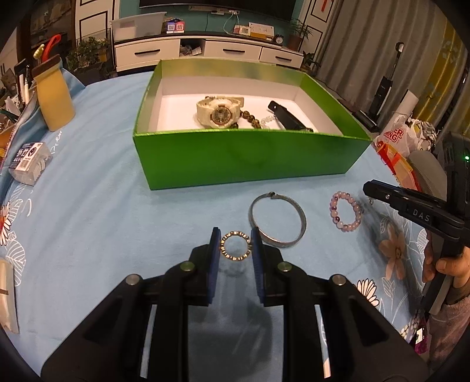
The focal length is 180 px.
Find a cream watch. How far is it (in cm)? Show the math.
Location: (219, 112)
Edges: (196, 112), (240, 112)
Size in the image = 240 - 196 = 44 px
Actual size ≈ 5.9 cm
Distance = focal length × actual size / size in the image = 180 × 5.9 / 44 = 24.1 cm
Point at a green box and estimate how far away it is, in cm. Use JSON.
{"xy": [193, 157], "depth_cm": 14.7}
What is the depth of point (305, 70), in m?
1.996
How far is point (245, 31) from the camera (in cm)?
141.4
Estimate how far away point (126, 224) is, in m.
0.143
